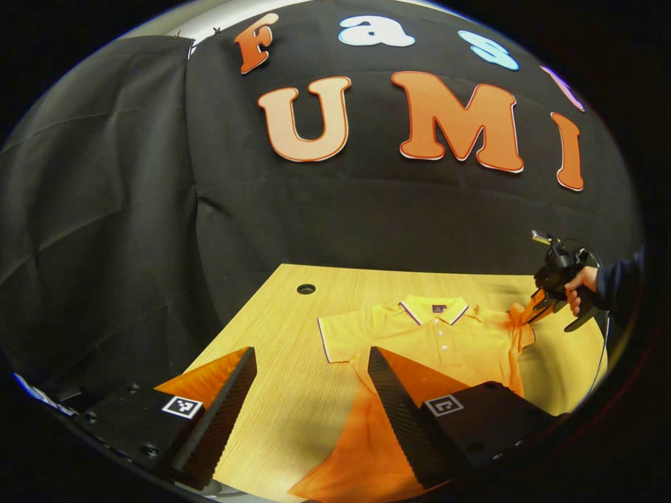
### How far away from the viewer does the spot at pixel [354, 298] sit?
62.3 centimeters

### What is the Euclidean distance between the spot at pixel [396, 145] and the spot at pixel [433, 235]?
33.0 centimeters

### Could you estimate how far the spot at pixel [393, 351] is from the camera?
40.6 centimeters

